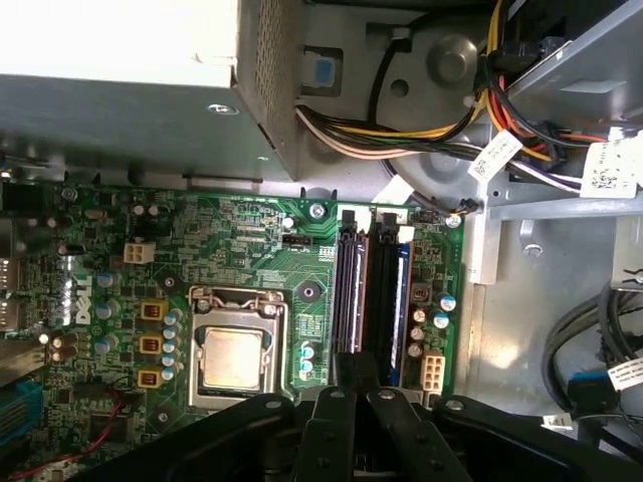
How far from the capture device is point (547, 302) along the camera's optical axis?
0.23 m

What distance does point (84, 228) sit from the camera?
21.2cm

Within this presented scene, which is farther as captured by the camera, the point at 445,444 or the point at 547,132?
the point at 547,132

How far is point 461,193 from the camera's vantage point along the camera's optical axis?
221 mm

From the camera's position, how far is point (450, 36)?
0.22 metres

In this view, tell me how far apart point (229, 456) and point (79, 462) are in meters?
0.19

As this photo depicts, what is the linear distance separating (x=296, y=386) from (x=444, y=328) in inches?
3.39

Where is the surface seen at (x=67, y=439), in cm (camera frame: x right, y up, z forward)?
(-14.1, -10.8, 21.8)

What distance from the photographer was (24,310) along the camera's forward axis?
21.4 centimetres

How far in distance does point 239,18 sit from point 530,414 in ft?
0.84

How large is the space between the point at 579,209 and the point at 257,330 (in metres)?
0.15

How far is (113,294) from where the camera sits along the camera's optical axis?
0.701ft

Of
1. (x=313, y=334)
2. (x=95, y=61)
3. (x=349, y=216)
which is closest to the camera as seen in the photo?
(x=95, y=61)

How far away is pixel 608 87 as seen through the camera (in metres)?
0.15

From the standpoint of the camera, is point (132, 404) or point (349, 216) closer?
point (349, 216)

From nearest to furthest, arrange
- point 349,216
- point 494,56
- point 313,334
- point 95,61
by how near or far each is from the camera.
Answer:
point 95,61 → point 494,56 → point 349,216 → point 313,334

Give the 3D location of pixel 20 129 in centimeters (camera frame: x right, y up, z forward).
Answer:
(-8.9, 3.5, 11.6)

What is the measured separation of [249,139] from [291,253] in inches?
4.25

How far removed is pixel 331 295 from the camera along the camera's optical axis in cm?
21.4

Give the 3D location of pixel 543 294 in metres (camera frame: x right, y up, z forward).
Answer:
(0.129, -0.029, 0.231)

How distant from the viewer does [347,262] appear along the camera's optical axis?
207mm

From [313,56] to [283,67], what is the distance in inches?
3.53

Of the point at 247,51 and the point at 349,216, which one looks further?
the point at 349,216
